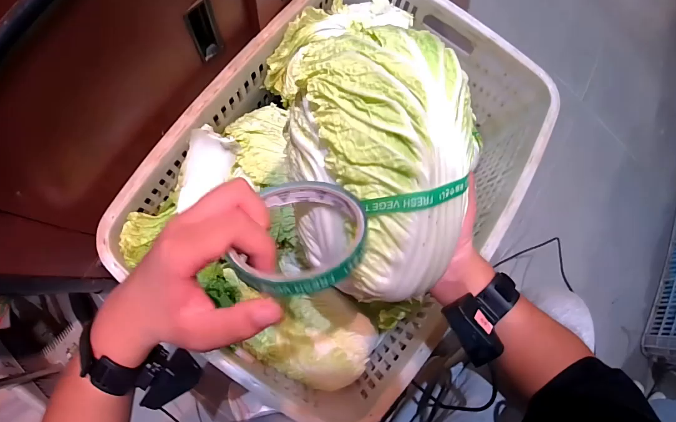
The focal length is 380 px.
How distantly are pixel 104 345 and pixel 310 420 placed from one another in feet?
0.89

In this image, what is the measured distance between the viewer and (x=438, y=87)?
24.3 cm

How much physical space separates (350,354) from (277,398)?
0.434 ft

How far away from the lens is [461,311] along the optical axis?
323 mm

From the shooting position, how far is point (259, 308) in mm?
199

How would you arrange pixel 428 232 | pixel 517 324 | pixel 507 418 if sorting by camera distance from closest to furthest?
1. pixel 428 232
2. pixel 517 324
3. pixel 507 418

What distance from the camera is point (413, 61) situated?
0.24 m

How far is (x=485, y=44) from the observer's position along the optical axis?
0.54 m

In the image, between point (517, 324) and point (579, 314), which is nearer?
point (517, 324)

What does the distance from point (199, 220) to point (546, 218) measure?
901 mm

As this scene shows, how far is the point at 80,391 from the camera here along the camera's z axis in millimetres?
233

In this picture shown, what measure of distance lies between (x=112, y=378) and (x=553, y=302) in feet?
1.52

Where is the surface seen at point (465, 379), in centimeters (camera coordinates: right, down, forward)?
(16.5, 22.3, 44.6)

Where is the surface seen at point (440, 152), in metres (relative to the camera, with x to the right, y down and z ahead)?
(0.068, -0.038, 0.244)

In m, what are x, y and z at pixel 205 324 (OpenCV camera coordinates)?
(-0.075, 0.067, 0.205)

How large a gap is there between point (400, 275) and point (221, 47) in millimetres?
358

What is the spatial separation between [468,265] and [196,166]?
0.35 metres

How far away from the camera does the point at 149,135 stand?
441 mm

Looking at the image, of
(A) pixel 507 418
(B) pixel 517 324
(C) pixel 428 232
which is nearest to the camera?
(C) pixel 428 232

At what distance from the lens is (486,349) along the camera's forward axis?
320 millimetres

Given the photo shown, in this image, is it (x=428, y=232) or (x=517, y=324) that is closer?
(x=428, y=232)

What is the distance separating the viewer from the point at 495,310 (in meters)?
0.34
